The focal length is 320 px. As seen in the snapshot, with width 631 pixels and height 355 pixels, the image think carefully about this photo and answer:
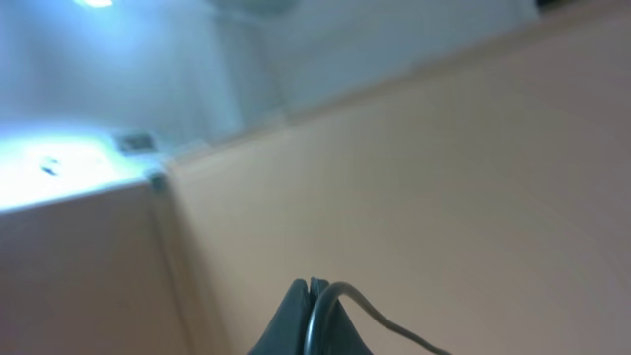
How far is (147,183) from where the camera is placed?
2.386 feet

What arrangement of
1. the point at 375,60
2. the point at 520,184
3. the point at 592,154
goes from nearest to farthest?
the point at 592,154 < the point at 520,184 < the point at 375,60

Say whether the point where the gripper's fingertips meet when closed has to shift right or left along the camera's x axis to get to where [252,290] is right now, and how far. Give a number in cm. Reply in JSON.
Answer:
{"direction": "left", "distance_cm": 11.8}

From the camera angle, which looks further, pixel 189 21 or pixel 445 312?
pixel 189 21

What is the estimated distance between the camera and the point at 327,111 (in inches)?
19.50

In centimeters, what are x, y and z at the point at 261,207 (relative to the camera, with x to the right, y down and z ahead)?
(-9.3, 5.7, 59.1)

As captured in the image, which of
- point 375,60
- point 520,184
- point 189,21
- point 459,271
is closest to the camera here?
point 520,184

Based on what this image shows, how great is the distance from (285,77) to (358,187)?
143.1cm

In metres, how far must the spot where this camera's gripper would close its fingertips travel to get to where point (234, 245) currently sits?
0.582

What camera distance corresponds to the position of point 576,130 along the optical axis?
1.114ft

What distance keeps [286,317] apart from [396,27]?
1623 millimetres

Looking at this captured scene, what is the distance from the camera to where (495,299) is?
0.407 meters

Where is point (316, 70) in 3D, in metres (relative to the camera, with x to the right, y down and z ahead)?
(0.026, -0.564, 1.695)

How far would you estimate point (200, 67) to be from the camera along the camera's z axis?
172.9cm

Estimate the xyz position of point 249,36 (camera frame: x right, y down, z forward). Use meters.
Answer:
(-0.359, -0.807, 1.838)

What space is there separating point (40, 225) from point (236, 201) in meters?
0.360

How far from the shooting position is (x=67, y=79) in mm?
1466

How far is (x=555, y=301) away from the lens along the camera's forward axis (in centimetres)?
37.3

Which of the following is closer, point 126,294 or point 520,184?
point 520,184

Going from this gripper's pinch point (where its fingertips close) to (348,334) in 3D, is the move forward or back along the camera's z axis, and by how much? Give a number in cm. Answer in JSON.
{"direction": "back", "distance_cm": 3.3}

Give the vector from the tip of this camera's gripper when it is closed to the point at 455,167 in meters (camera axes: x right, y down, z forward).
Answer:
(0.184, -0.047, 0.316)

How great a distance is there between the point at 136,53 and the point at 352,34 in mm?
1099

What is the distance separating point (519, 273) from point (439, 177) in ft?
0.490

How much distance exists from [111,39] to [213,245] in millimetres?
1444

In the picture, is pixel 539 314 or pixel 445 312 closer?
pixel 539 314

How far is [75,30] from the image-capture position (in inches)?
58.71

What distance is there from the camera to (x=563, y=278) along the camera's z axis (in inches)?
14.38
